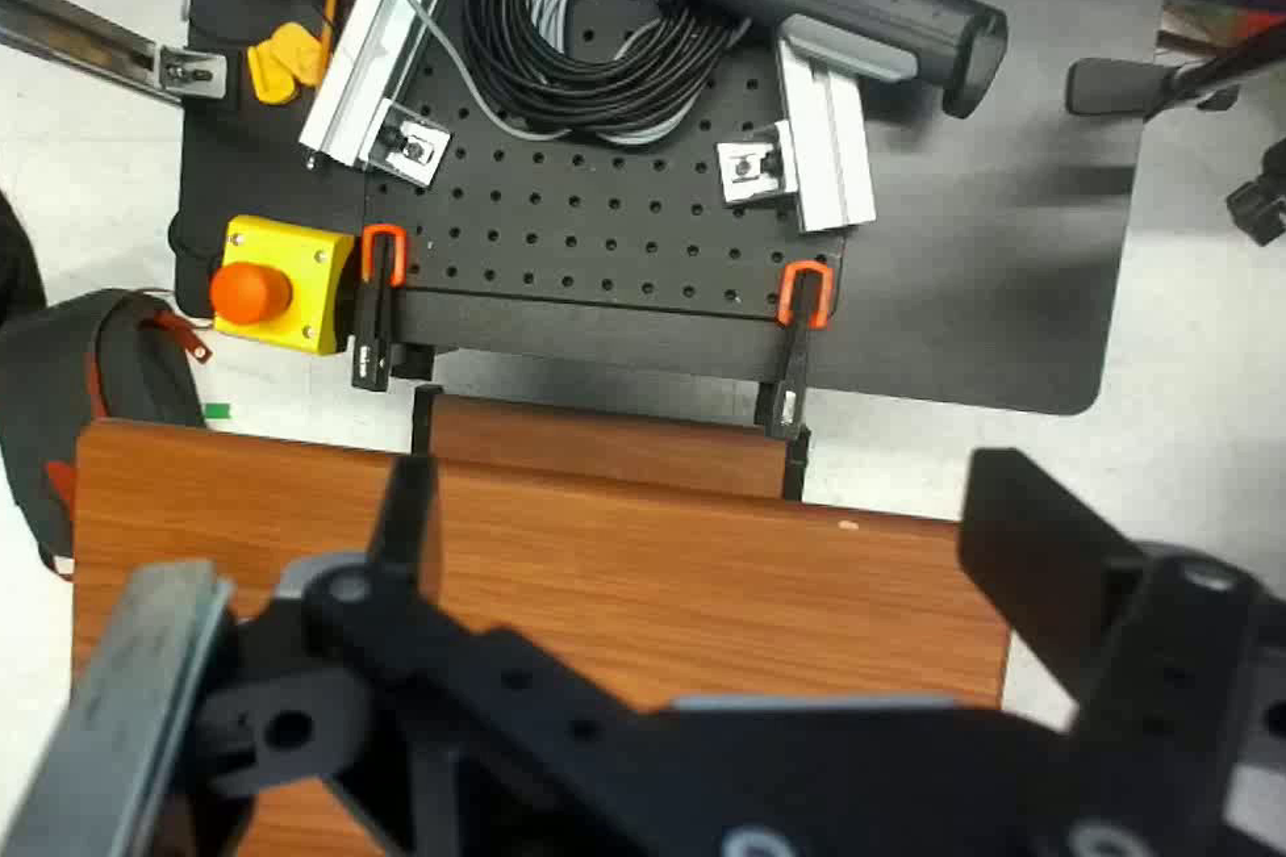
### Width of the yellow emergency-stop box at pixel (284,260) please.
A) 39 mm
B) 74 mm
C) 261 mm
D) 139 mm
B

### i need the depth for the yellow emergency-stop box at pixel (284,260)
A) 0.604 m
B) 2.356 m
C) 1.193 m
A

